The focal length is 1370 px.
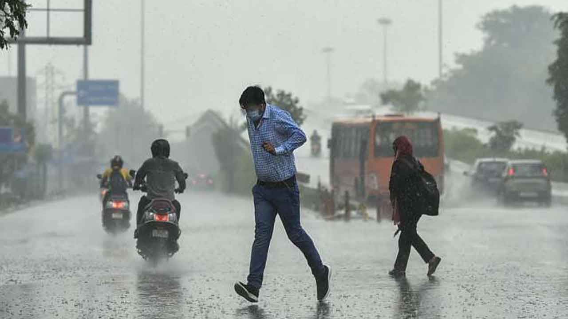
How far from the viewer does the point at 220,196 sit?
68438 mm

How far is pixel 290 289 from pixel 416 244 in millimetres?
2147

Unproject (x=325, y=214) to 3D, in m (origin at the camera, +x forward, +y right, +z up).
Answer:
(32.59, 0.98, -1.31)

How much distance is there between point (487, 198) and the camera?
1928 inches

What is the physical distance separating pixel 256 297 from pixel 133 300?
1.23 metres

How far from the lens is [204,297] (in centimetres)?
1245

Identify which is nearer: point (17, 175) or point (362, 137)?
point (362, 137)

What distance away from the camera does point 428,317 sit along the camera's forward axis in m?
10.7

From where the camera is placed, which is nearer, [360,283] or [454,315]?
[454,315]

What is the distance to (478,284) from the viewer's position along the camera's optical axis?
13430 millimetres

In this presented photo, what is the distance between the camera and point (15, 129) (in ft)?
165

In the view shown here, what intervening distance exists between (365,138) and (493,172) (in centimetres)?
988

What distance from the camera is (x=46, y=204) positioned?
50.1 metres

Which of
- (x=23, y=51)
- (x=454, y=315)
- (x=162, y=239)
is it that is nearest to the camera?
(x=454, y=315)

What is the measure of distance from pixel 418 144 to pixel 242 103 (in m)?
29.9

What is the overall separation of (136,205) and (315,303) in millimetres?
34891

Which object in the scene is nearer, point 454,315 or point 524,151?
point 454,315

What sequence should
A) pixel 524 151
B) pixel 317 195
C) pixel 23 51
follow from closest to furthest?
pixel 317 195 → pixel 23 51 → pixel 524 151

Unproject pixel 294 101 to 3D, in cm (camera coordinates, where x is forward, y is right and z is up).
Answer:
(6188, 47, 263)

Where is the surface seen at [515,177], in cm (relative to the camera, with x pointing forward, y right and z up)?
(4156, 700, -56)

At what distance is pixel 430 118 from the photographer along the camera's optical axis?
4147cm

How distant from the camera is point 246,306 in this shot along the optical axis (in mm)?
11570

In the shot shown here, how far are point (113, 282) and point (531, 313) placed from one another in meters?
4.88
